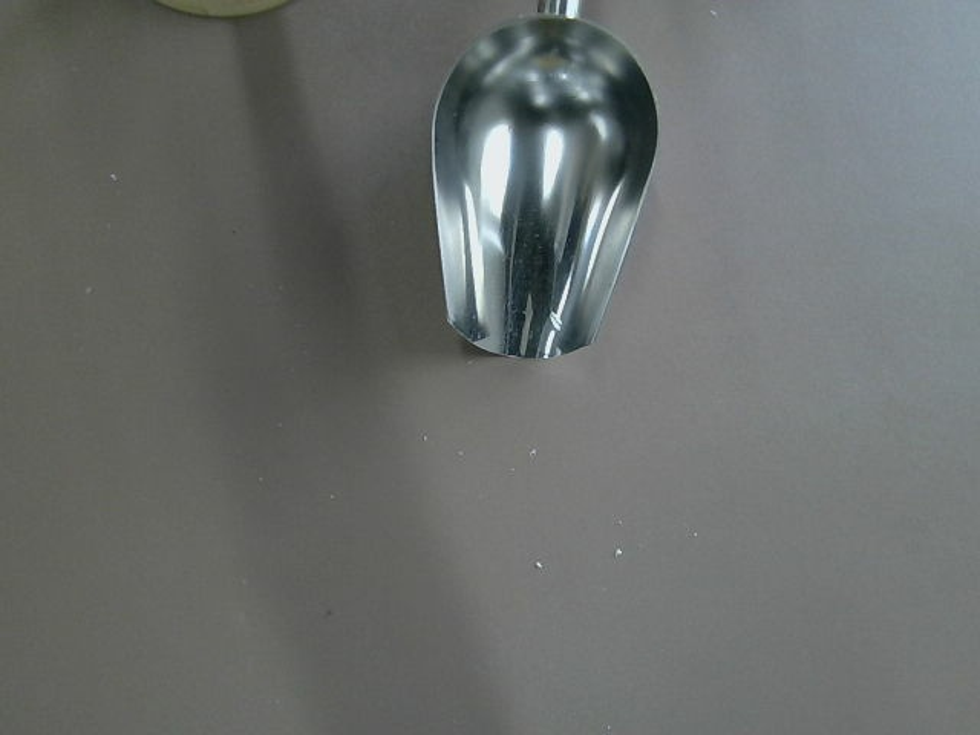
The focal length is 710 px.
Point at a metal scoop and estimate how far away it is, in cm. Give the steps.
Location: (545, 111)
Edge pixels: (435, 179), (648, 179)
Apparent span = 648 - 435 = 213 px
Actual span ~ 9.3 cm
Depth = focal length * actual span / apparent span = 710 * 9.3 / 213 = 31.0 cm
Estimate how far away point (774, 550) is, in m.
0.344
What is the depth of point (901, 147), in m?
0.338
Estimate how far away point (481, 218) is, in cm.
32.0
